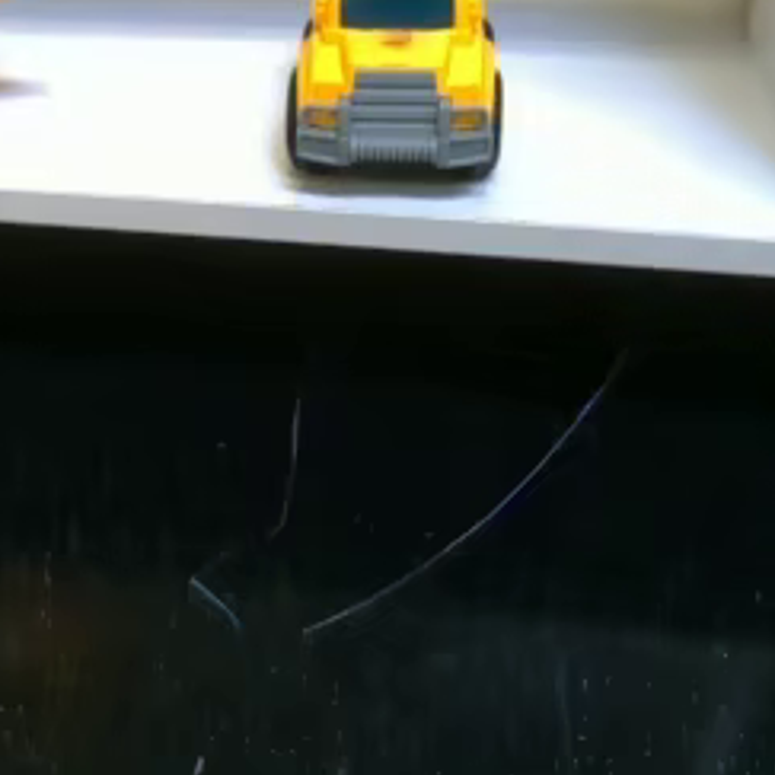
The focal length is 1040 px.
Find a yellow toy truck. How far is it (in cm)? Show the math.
Position in the image: (393, 106)
Endpoints: (308, 28), (493, 36)
Span in the image = √((493 − 308)² + (36 − 28)²) = 185 px
Physical span ≈ 5.2 cm
Distance from the camera = focal length × physical span ÷ span in the image = 1040 × 5.2 ÷ 185 = 29.2 cm
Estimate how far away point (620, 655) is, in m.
0.276
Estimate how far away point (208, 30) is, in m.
0.433
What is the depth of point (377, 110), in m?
0.280
